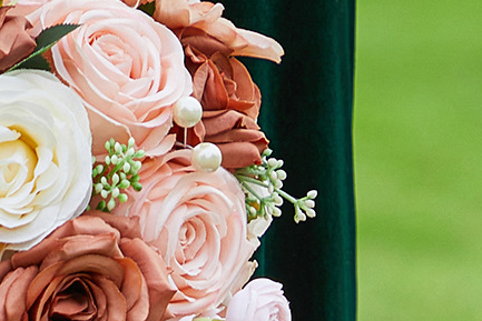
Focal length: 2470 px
How far away from the viewer does the cream white rose at (19, 153) sit (centimeters)? Reply in plain English. The cream white rose at (19, 153) sits 100.3 centimeters from the camera.
